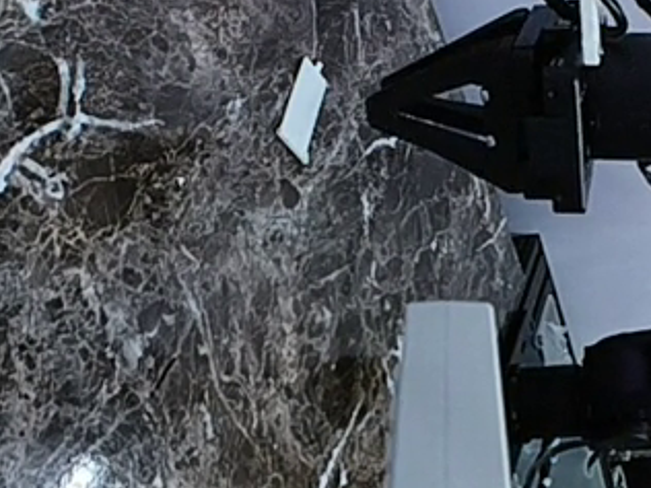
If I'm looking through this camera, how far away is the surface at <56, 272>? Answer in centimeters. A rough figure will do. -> Estimated at 24 cm.
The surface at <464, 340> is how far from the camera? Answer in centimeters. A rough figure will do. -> Somewhere near 14 cm.
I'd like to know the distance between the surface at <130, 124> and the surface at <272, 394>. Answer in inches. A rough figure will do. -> Estimated: 6 in.
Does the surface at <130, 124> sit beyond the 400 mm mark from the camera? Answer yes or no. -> no
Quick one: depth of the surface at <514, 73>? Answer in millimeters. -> About 268 mm from the camera.
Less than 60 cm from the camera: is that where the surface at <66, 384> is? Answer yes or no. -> yes
